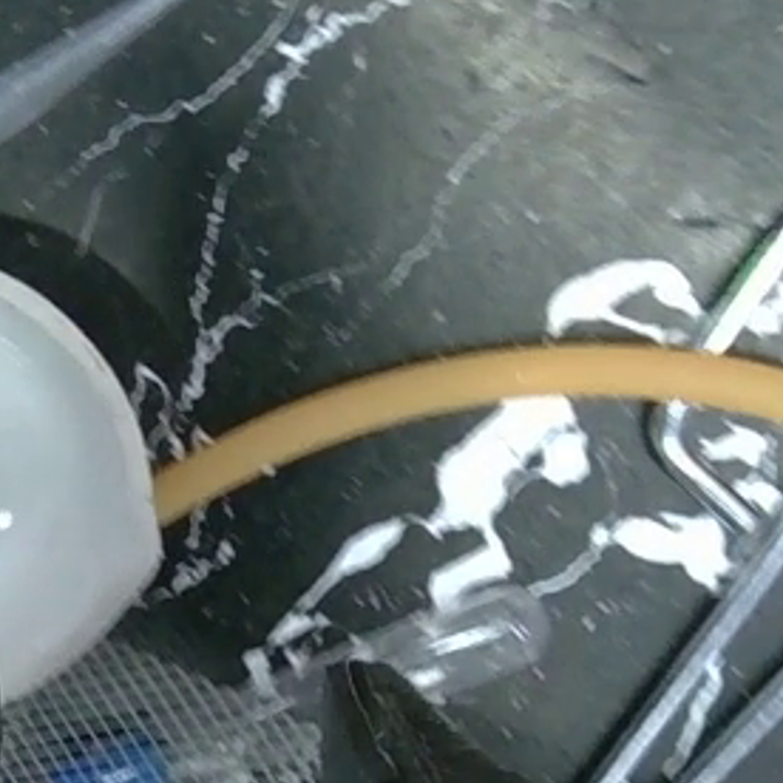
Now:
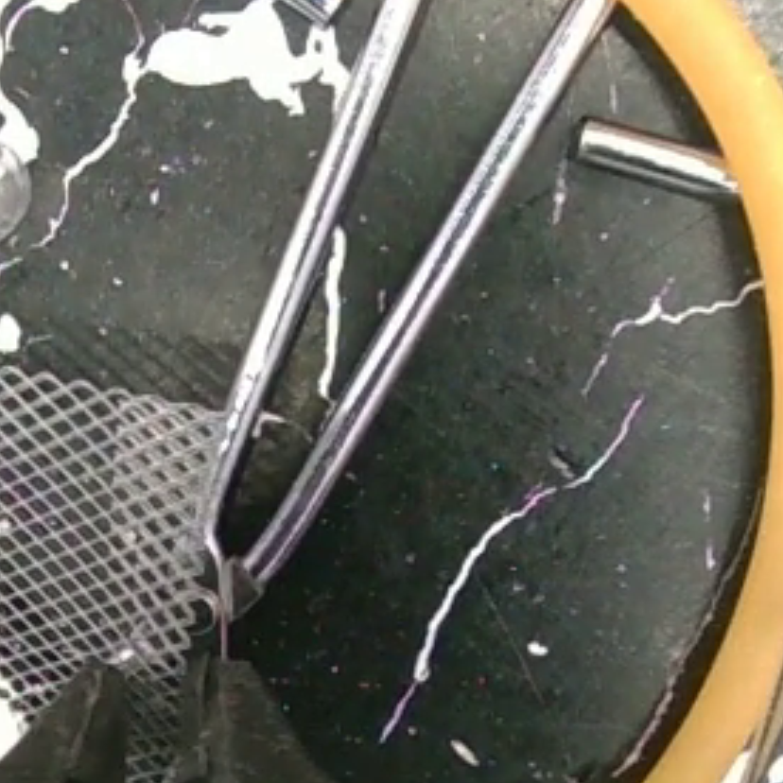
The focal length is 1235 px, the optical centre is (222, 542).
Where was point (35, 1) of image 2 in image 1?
[542, 472]
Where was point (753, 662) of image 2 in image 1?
out of view
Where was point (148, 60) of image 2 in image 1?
[615, 534]
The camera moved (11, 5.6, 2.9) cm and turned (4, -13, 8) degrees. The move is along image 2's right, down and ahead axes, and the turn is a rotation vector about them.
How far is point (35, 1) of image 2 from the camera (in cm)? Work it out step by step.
In image 1: (542, 472)
Lens distortion: small
With the camera's turn undone = (542, 472) rotated by (-4, 13, -8) degrees = (855, 488)
Parallax in x = 855 - 35 = 820 px
Pixels from centre = 855 - 222 = 633 px
Depth = (focal length * move right - pixels from centre * move ahead) / parallax = (1235 * 11 - 633 * 2.9) / 820 = (13585 - 1835.7) / 820 = 11749.3 / 820 = 14.3 cm
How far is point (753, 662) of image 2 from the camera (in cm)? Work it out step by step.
In image 1: out of view, so can't triangulate
Depth: about 14.2 cm
